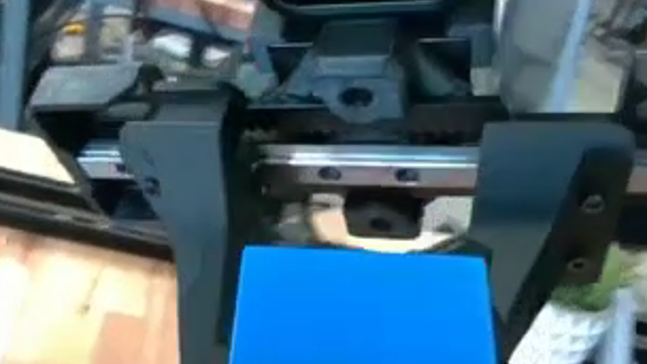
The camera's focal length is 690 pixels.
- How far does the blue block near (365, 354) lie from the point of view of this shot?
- 8.6 cm
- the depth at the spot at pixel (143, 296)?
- 60.0 cm
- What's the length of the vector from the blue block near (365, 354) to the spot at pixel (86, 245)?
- 60.1 cm
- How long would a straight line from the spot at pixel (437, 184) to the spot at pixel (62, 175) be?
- 61.0 cm
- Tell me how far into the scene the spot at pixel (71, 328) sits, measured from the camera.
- 53.6 cm
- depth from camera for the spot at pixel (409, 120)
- 18.7 cm
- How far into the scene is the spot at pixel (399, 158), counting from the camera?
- 18.4 cm
